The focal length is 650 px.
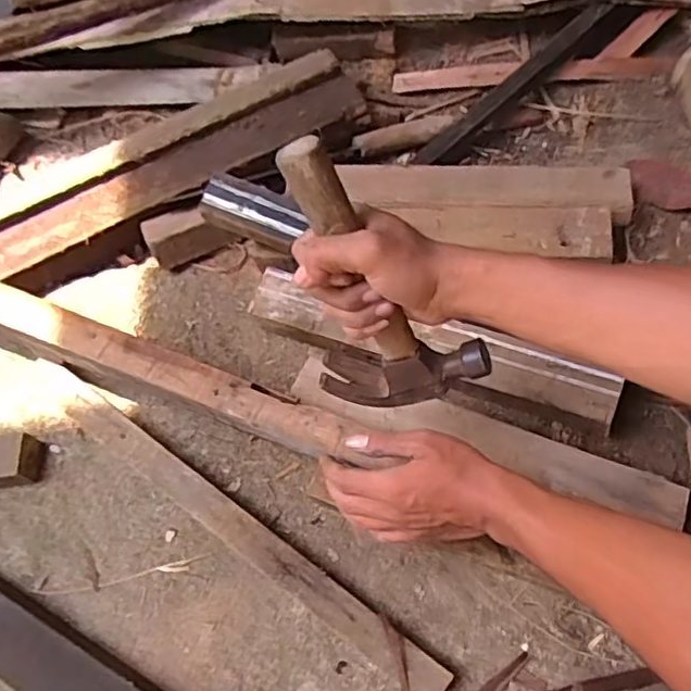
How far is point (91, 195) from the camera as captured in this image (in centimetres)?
82.9

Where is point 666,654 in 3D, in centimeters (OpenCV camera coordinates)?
(15.7, 15.2, 28.4)

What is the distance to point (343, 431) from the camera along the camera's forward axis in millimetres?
564

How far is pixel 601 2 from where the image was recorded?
32.19 inches

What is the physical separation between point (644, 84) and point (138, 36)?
637 millimetres

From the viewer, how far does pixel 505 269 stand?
0.40 meters

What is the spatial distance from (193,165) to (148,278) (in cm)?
14.2

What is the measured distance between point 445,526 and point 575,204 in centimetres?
41.7

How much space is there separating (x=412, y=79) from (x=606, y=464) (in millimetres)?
583

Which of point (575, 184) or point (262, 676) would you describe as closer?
point (262, 676)

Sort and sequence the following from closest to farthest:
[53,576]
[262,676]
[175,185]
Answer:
[262,676] → [53,576] → [175,185]

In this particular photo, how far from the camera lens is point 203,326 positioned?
30.25 inches

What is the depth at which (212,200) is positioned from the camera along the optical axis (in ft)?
2.29

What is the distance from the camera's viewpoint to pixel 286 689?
0.57 metres

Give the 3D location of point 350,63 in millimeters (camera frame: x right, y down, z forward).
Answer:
(18, -369, 917)

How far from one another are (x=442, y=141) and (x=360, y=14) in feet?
0.64

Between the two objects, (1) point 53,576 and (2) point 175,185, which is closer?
(1) point 53,576

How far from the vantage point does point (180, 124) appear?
0.85 meters

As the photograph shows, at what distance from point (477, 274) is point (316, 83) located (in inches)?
20.59

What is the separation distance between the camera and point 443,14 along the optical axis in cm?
85.6

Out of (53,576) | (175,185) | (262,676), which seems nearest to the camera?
(262,676)

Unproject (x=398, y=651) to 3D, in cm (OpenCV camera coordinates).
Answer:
(4.7, 26.3, 53.6)
